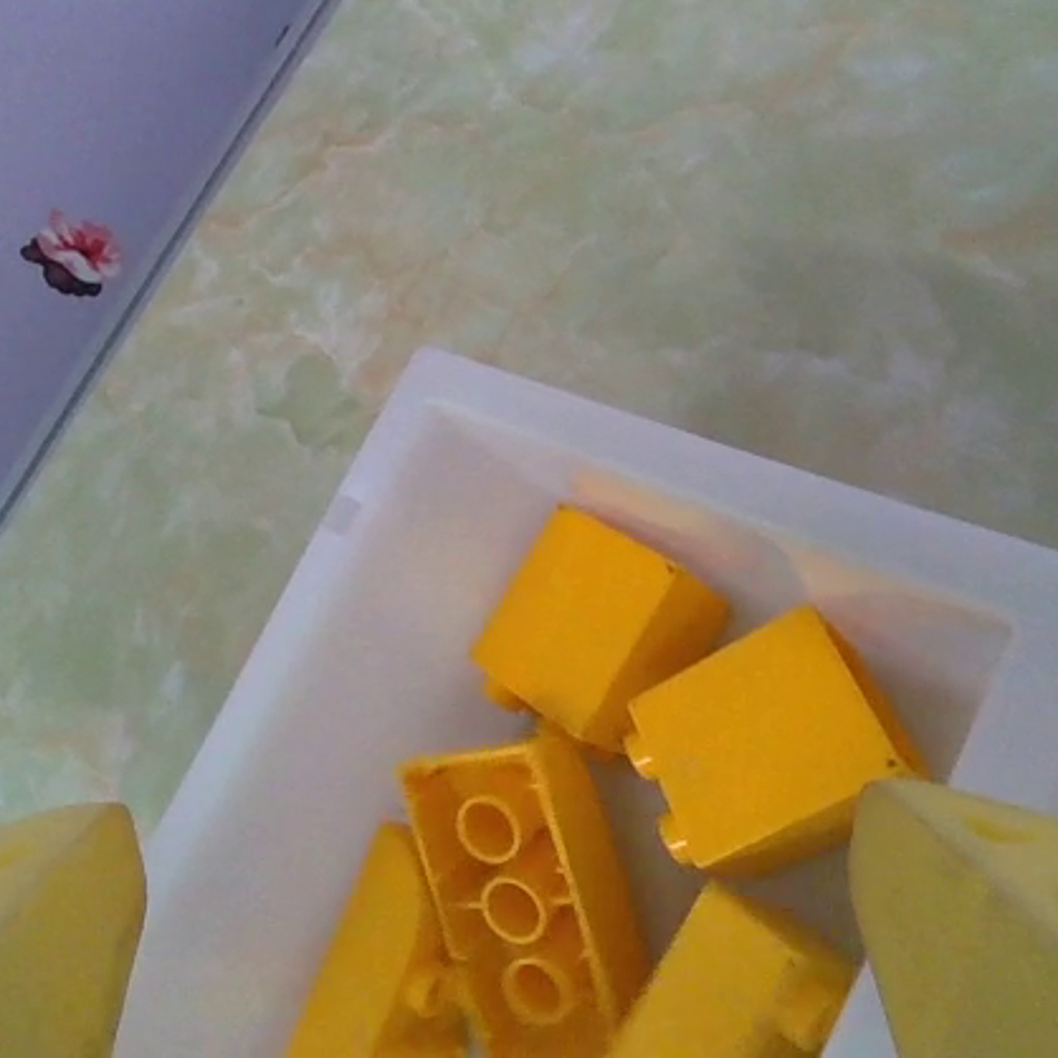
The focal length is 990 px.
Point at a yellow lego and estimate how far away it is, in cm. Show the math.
Pixel: (763, 740)
Endpoints: (669, 809), (878, 691)
Apparent size = sqrt((878 - 669)^2 + (809 - 691)^2) = 240 px
True size: about 4.1 cm
Depth = focal length * true size / apparent size = 990 * 4.1 / 240 = 16.9 cm
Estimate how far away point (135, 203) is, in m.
0.48
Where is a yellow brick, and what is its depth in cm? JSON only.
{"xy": [747, 983], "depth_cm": 15.4}
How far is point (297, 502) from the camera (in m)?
0.30
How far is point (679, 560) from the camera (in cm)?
18.9
